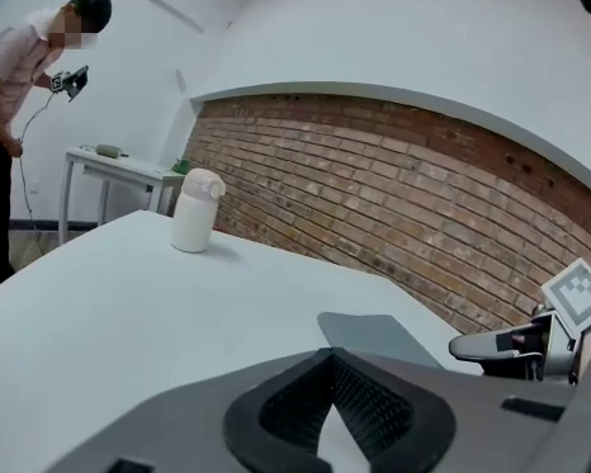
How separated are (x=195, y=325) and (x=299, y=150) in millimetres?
940

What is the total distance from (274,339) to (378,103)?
0.975 m

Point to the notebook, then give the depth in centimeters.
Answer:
[379, 335], 25.6 centimeters

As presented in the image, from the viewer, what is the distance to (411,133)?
641 mm

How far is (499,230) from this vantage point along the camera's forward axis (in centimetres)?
44.3

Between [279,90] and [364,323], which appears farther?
[279,90]

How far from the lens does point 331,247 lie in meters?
0.809

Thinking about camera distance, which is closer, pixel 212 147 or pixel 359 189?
pixel 359 189

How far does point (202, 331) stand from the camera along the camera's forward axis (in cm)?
17.5

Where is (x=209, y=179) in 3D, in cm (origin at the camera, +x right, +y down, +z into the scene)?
(-13.3, -8.8, 28.8)

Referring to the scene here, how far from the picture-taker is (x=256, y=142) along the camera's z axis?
1.140m

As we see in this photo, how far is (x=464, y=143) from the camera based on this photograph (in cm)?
52.1

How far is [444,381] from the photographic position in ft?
0.173

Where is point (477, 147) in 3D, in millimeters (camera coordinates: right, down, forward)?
(659, -351, 492)

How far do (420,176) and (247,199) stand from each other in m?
0.904

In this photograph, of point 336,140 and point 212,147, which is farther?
point 212,147

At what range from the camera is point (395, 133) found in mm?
680

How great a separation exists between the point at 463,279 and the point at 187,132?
2.384 m
